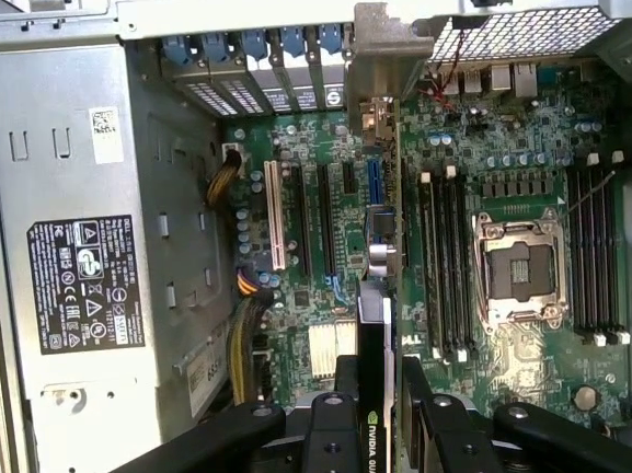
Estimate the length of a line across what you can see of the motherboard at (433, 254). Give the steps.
Physical size ≈ 32.0 cm
Edge pixels: (235, 264), (624, 246)
Size in pixels = √((624 - 235)² + (264 - 246)²) = 389 px
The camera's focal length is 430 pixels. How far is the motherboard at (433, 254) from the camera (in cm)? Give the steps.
Depth = focal length · physical size / size in pixels = 430 · 32.0 / 389 = 35.4 cm
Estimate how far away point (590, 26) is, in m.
0.249
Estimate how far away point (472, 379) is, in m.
0.362
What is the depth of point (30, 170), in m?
0.201
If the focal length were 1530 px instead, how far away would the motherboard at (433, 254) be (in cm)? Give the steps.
Depth = focal length · physical size / size in pixels = 1530 · 32.0 / 389 = 125.9 cm
